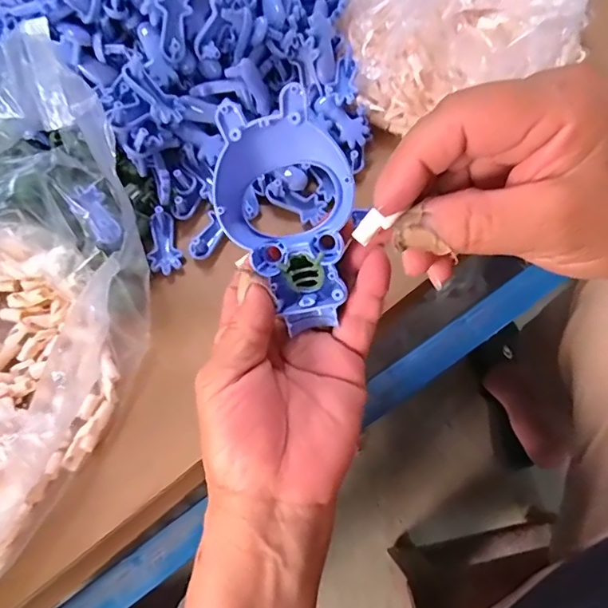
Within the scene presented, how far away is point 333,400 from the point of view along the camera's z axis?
0.683 feet

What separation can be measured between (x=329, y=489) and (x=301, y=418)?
0.104 ft

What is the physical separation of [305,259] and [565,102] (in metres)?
0.116

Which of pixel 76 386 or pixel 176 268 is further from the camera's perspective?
pixel 176 268

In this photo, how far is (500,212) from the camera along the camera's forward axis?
16.0 centimetres

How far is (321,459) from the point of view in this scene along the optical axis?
19.6 cm

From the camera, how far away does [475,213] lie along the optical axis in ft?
0.532

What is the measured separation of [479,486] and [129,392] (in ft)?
1.901

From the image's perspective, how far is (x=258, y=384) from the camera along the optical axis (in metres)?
0.199

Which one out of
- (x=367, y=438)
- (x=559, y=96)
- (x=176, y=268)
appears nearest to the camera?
(x=559, y=96)

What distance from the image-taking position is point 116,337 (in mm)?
259

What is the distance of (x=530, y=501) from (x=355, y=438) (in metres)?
0.572

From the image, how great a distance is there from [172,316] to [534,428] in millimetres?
512

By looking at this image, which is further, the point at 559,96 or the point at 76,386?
the point at 76,386

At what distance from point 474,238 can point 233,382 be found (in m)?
0.110

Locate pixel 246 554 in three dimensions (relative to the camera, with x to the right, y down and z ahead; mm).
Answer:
(-23, 100, 187)

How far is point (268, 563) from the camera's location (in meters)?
0.188

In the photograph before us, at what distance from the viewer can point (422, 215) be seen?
171mm

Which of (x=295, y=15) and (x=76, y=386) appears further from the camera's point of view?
(x=295, y=15)

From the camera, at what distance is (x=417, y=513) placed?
0.658 meters

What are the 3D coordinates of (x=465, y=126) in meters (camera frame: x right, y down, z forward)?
(0.052, -0.057, 0.151)

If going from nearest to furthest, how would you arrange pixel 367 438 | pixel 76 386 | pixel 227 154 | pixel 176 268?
pixel 227 154 < pixel 76 386 < pixel 176 268 < pixel 367 438

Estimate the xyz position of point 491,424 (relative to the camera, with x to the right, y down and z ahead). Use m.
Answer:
(0.273, 0.175, 0.682)
